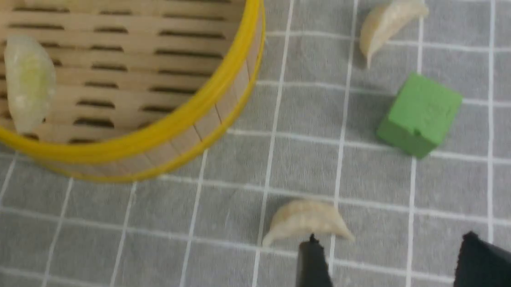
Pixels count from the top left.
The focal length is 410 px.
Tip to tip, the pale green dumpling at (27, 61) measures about 64 millimeters.
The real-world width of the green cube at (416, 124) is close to 36 millimeters.
